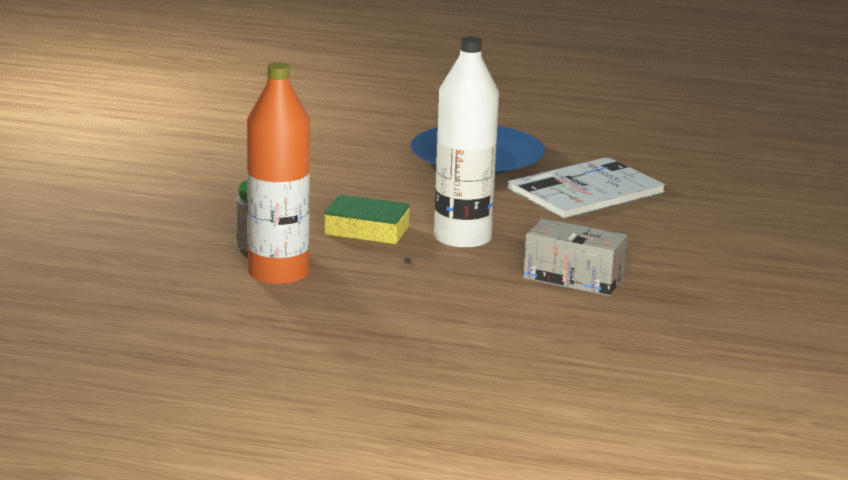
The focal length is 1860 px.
Please tell me the depth of the sponge at (366,219) as seen from the camera.
A. 5.1 ft
B. 9.1 ft
=> B
The bottle at (278,182) and the book at (586,187): which is further from the camera?
A. the book
B. the bottle
=> A
Which of these is closer to the viewer: point (557,347) or point (590,170)?
A. point (557,347)
B. point (590,170)
=> A
Please compute the straight-line distance between the sponge at (366,219) and the box at (575,256).
A. 4.2 ft
B. 2.1 ft
C. 0.6 ft
D. 1.1 ft
=> D
What is the depth value of point (471,48)?
A. 17.0 ft
B. 8.9 ft
=> B
Is the box at (575,256) or is point (502,147) the farther one from the camera?
A. the box at (575,256)
B. point (502,147)
=> B
